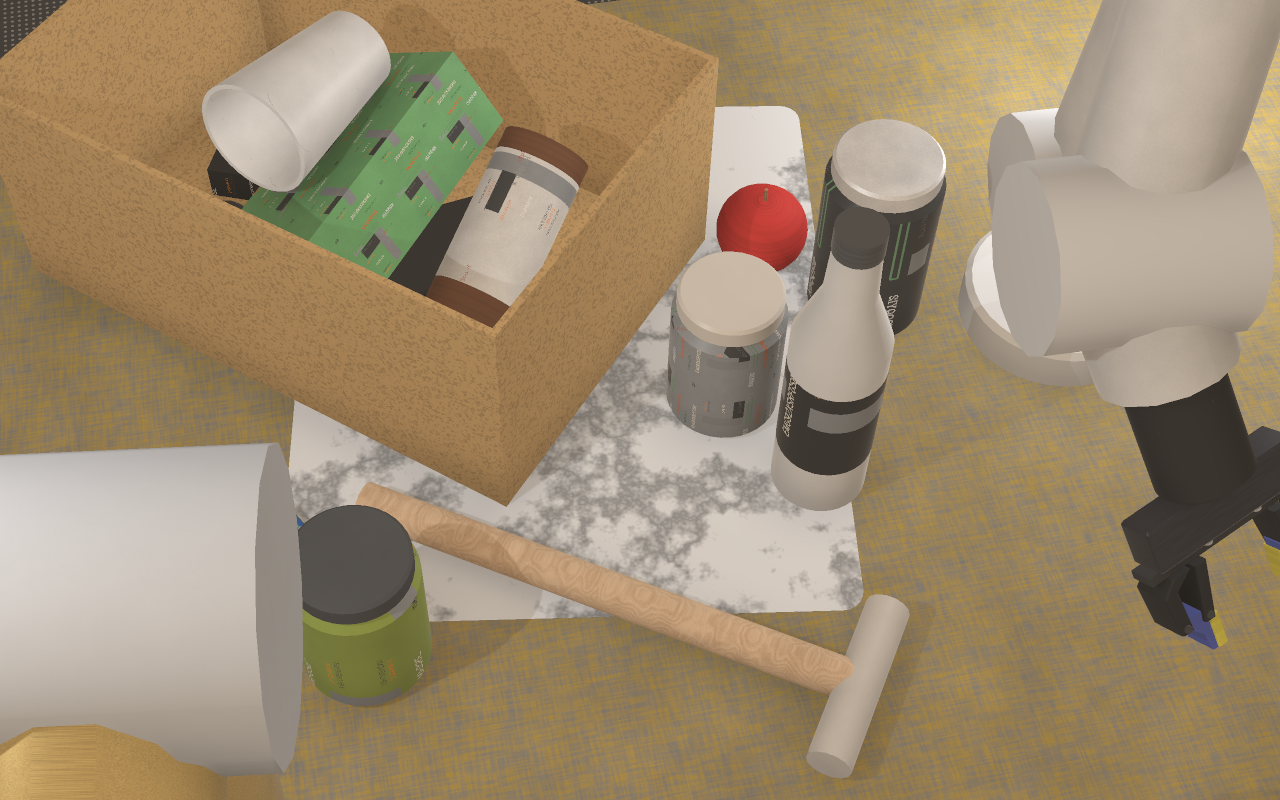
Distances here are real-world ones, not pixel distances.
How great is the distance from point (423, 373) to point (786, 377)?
0.701ft

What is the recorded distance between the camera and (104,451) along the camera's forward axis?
54.9 cm

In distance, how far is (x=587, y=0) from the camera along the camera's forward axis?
2.441 m

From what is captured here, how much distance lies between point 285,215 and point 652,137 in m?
0.237

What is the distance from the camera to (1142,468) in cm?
114.8

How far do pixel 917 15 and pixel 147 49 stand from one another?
0.585 m

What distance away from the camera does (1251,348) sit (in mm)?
1209

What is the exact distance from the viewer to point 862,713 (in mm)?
1013

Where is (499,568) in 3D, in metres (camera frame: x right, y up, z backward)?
(-0.084, -0.101, -1.075)

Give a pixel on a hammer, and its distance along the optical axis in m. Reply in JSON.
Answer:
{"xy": [684, 619], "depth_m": 1.047}

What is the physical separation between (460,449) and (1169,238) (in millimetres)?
454

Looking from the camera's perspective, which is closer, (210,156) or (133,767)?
(133,767)

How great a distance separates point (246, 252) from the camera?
1.058 m

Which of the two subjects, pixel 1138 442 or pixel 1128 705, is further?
pixel 1128 705

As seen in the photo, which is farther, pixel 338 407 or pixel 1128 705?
pixel 338 407

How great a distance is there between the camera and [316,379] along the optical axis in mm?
1128

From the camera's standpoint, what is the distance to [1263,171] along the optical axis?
1309 mm

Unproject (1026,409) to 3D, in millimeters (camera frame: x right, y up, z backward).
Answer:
(254, -6, -1174)
